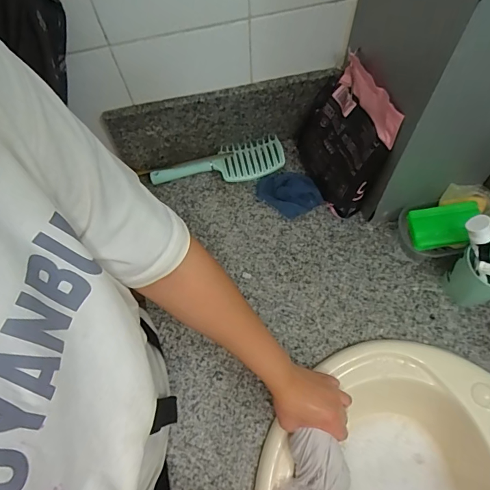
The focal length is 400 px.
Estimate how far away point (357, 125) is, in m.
0.622
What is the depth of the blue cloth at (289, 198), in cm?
73.7
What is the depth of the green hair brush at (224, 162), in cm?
76.5
